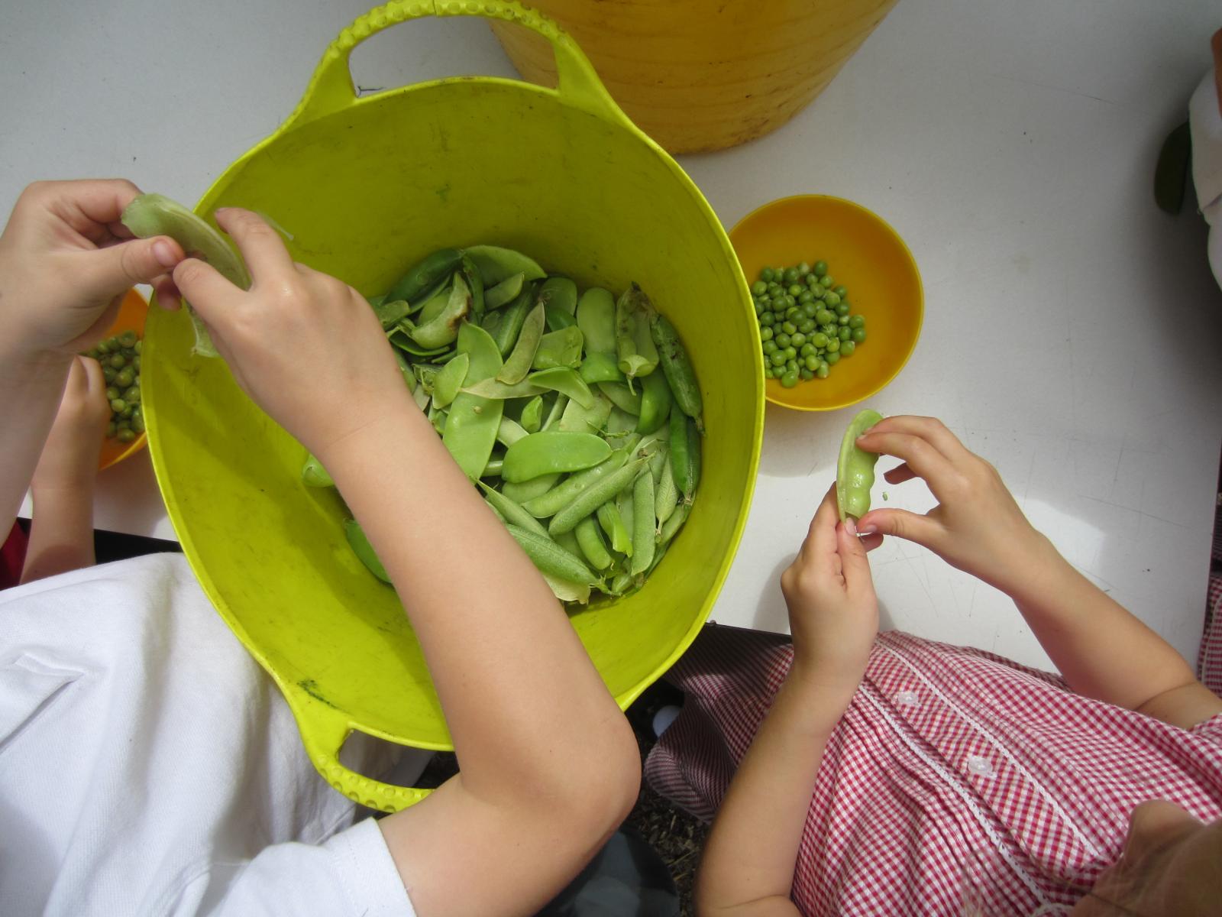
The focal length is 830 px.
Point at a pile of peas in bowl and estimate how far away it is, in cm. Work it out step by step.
Pixel: (804, 322)
Edges: (792, 267), (816, 378)
Apparent size = sqrt((816 - 792)**2 + (378 - 267)**2) = 114 px
Actual size ~ 8.1 cm
Distance from the camera = focal length * actual size / apparent size = 830 * 8.1 / 114 = 59.0 cm
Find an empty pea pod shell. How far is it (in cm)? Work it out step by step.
Pixel: (855, 468)
Edges: (842, 521), (865, 409)
Apparent size = sqrt((865 - 842)**2 + (521 - 409)**2) = 114 px
Actual size ~ 6.6 cm
Distance from the camera = focal length * actual size / apparent size = 830 * 6.6 / 114 = 48.1 cm
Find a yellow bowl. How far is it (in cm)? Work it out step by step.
Pixel: (852, 268)
Edges: (800, 195), (884, 385)
Apparent size = sqrt((884 - 800)**2 + (385 - 195)**2) = 208 px
Actual size ~ 14.9 cm
Distance from the camera = focal length * actual size / apparent size = 830 * 14.9 / 208 = 59.5 cm
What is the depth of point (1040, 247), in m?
0.600
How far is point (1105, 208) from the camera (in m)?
0.598
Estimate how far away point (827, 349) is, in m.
0.588
